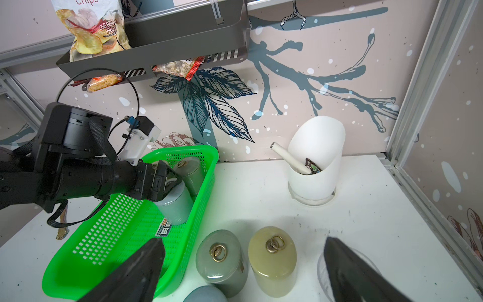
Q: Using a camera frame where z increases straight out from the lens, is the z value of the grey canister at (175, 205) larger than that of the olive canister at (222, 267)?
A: Yes.
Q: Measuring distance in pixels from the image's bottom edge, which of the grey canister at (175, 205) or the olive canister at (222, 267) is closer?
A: The olive canister.
